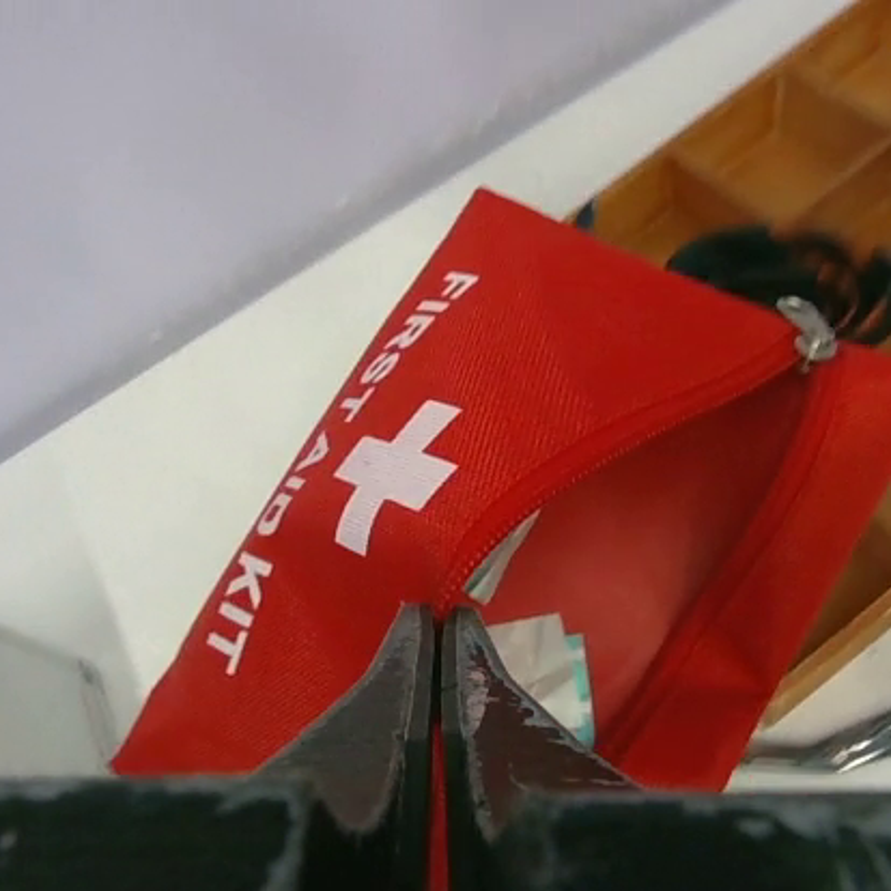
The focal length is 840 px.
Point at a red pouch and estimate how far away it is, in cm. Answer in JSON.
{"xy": [552, 375], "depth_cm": 17.2}
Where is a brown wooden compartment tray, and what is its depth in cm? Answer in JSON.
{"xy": [818, 145], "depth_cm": 47.5}
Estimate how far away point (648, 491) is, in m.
0.21
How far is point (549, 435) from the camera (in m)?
0.16
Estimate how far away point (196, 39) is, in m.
0.43
